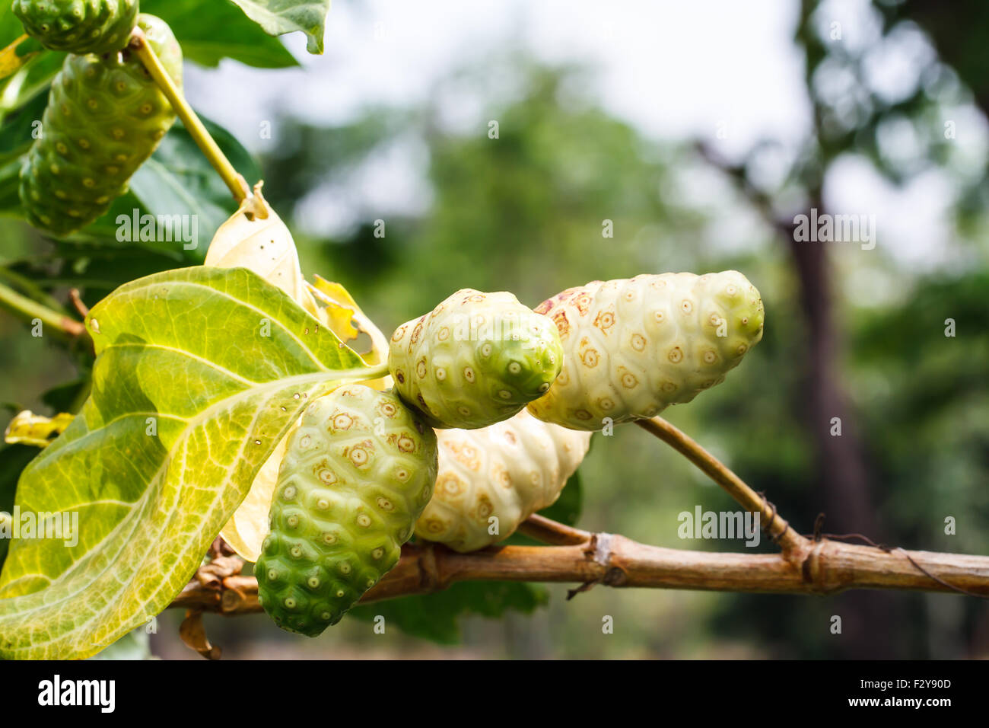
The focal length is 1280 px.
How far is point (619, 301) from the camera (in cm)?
38.8
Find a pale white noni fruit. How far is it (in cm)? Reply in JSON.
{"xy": [646, 343], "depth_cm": 38.0}
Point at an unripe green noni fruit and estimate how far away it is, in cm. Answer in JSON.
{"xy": [343, 505], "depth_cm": 36.1}
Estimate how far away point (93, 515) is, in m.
0.422
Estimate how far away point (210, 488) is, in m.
0.391
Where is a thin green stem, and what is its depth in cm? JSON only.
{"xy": [190, 117], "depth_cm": 43.7}
